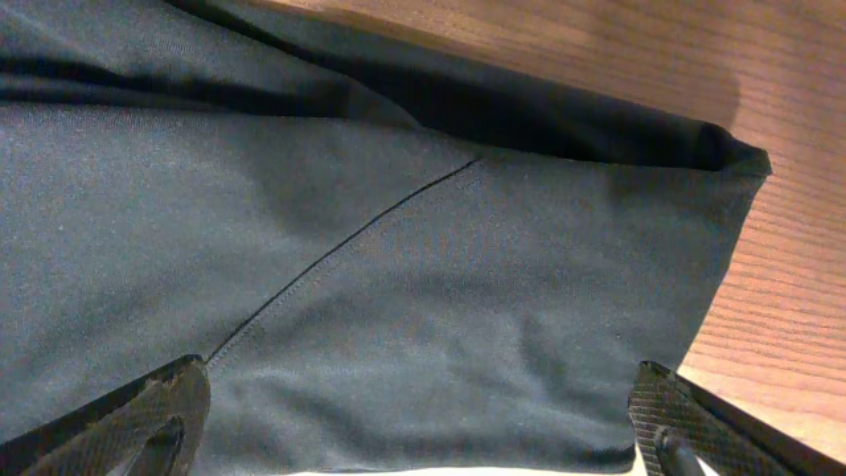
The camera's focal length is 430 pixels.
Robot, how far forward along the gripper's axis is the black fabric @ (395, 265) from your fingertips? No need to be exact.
3 inches.
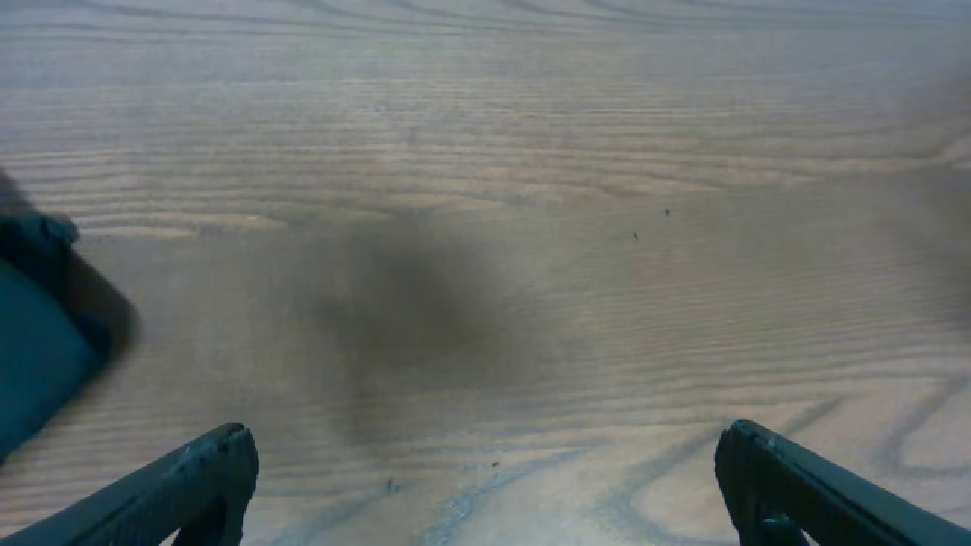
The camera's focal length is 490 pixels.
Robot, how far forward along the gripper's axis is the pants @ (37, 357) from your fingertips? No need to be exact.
5 inches.
